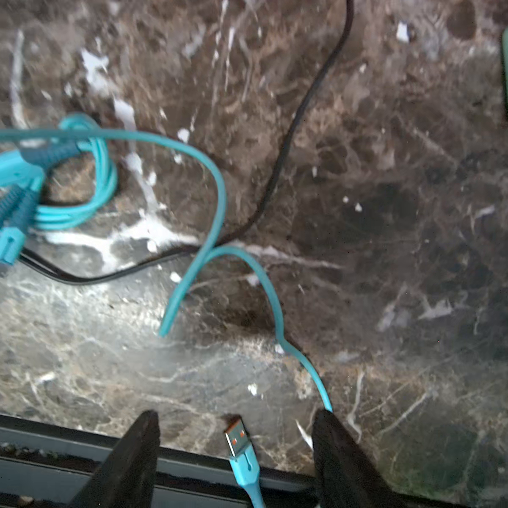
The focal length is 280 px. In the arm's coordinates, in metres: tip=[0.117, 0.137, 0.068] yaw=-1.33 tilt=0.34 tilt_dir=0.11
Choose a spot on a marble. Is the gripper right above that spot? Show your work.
Marble: pixel (444, 242)
Spot straight below the gripper: (229, 345)
Gap right in the image ≈ 0.117 m
Gap up in the image ≈ 0.054 m
Image right, in the arm's axes = (cos(yaw), sin(yaw)) = (cos(-1.33), sin(-1.33)) = (0.238, -0.971)
Image up, in the arm's axes = (-sin(yaw), cos(yaw)) = (0.971, 0.238)
Move = gap right × image right + gap up × image up = 0.117 × (0.238, -0.971) + 0.054 × (0.971, 0.238) = (0.080, -0.101) m
Goal = tip + move = (0.117, 0.137) + (0.080, -0.101) = (0.197, 0.036) m
Length of the move = √(0.080² + (-0.101)²) = 0.129 m
Lined up (within 0.02 m)? 0.129 ≥ 0.02, so no
